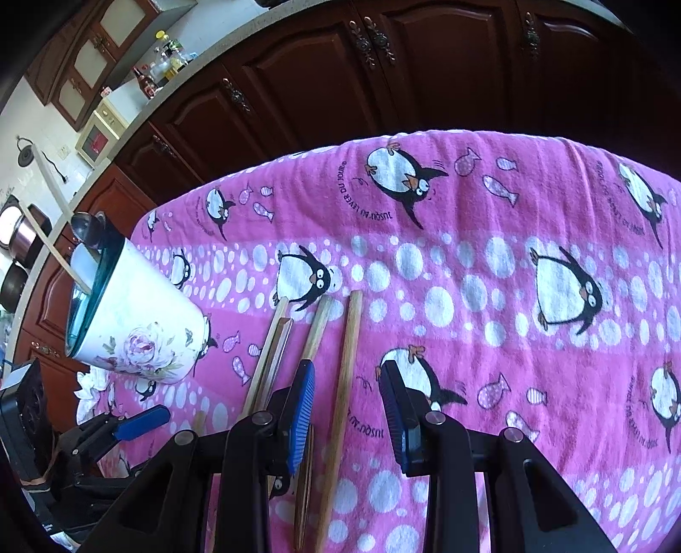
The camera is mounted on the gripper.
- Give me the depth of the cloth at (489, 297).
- around 5.5 inches
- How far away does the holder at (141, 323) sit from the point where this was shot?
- around 6.2 inches
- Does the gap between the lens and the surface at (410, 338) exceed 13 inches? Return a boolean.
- false
